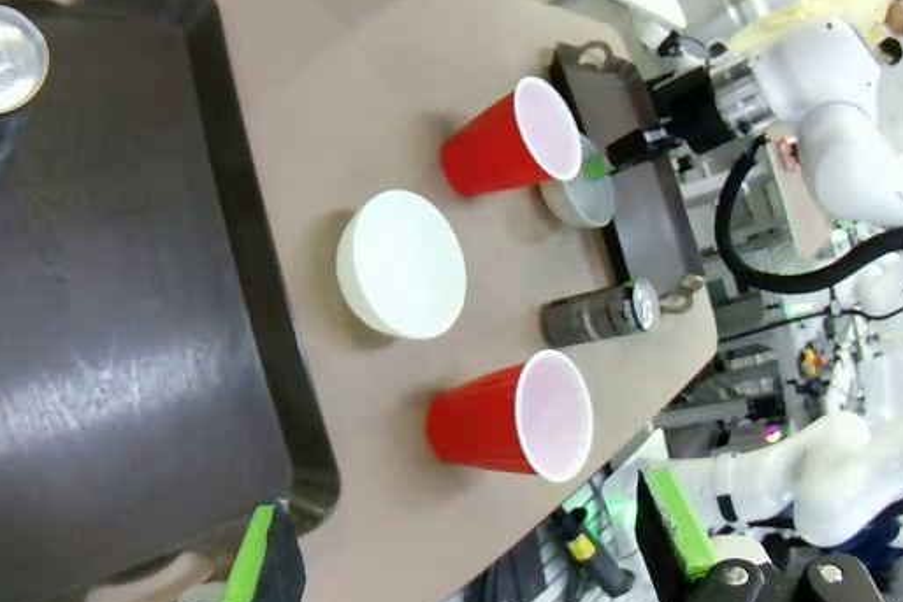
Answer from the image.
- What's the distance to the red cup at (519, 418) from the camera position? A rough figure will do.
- Approx. 42 centimetres
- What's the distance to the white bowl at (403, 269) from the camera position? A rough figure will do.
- Approx. 46 centimetres
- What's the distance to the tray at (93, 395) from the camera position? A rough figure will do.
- Approx. 32 centimetres
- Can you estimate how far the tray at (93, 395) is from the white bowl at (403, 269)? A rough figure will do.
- Approx. 23 centimetres
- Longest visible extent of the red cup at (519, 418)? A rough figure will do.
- Approx. 12 centimetres
